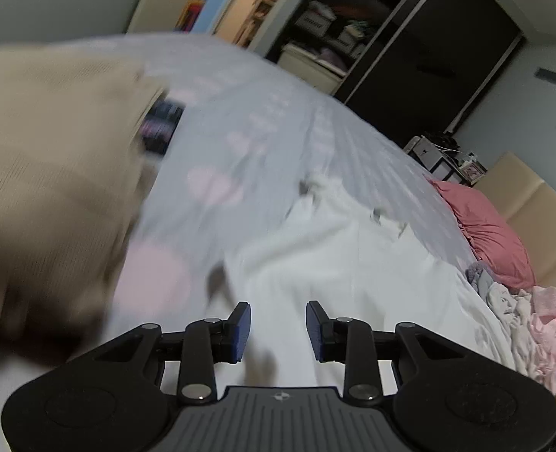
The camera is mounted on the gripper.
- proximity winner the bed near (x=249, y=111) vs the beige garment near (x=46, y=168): The beige garment
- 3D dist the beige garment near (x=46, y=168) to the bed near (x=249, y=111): 0.535 m
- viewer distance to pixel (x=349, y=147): 0.793 m
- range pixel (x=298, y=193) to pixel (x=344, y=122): 0.754 m
